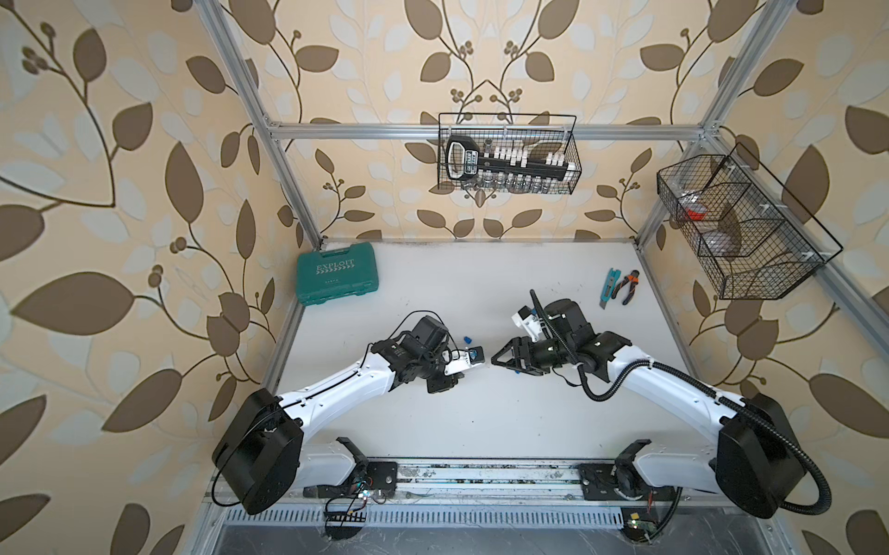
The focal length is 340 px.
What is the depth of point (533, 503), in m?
0.73
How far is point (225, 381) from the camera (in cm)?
80.3
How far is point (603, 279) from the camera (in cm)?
111.2
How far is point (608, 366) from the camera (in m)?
0.58
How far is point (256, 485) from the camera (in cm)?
41.4
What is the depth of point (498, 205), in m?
1.15
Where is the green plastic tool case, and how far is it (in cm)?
(327, 273), 107.4 cm
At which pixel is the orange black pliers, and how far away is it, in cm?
(632, 280), 109.9 cm
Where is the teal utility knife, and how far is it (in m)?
(608, 286), 1.093 m
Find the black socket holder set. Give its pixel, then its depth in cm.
(464, 157), 85.1 cm
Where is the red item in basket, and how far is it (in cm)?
(694, 211), 82.1 cm
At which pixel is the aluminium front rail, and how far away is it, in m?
(428, 481), 0.766 m
